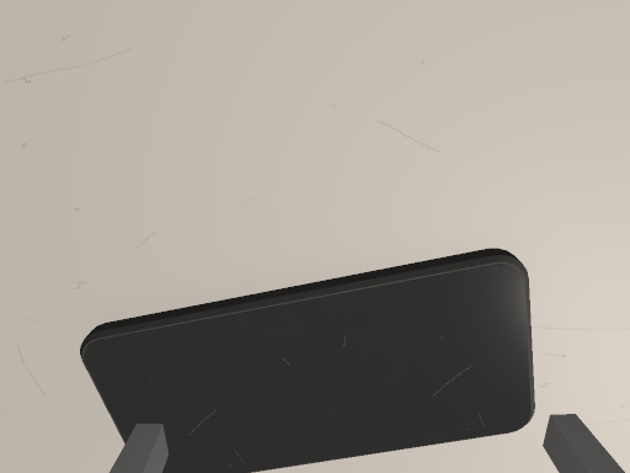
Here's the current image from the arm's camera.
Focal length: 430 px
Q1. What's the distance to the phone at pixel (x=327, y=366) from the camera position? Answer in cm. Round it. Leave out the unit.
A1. 14

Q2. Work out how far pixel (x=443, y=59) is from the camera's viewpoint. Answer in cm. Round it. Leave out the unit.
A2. 11

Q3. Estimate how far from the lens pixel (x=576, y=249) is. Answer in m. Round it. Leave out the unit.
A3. 0.13

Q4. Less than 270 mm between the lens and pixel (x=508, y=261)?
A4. Yes.

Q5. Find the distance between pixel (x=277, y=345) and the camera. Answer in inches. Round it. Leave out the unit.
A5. 5

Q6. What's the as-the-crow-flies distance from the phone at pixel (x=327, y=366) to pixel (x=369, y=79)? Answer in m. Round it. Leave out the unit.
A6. 0.09

